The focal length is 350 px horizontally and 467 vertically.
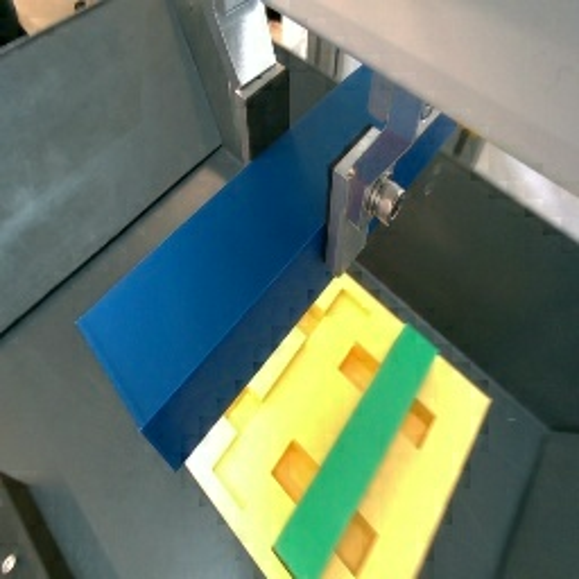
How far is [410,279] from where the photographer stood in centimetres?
43.1

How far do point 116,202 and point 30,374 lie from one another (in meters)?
0.198

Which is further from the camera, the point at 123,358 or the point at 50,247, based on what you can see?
the point at 50,247

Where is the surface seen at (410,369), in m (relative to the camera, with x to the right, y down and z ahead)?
(0.120, 0.057, 0.330)

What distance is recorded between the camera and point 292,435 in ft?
1.100

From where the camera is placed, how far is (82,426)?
38.5cm

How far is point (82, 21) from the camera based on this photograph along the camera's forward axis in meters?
0.469

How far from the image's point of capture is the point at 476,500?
35.8 centimetres

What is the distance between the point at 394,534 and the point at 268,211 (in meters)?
0.257

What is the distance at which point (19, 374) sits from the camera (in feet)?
1.343

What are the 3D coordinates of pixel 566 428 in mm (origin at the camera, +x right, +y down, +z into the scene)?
(300, 111, 371)

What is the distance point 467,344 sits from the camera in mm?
415

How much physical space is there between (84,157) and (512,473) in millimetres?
593

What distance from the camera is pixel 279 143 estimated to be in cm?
15.9

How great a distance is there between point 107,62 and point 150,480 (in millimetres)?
419

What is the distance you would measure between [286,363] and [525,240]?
238 millimetres

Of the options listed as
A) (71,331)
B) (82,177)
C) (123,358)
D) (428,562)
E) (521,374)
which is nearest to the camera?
(123,358)

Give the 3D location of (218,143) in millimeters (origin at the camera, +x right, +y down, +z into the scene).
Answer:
(-106, -180, 579)

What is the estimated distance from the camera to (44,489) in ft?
1.171

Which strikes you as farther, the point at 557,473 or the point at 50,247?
the point at 50,247

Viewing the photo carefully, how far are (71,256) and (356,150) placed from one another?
464 mm

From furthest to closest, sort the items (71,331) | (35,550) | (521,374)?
(71,331)
(521,374)
(35,550)
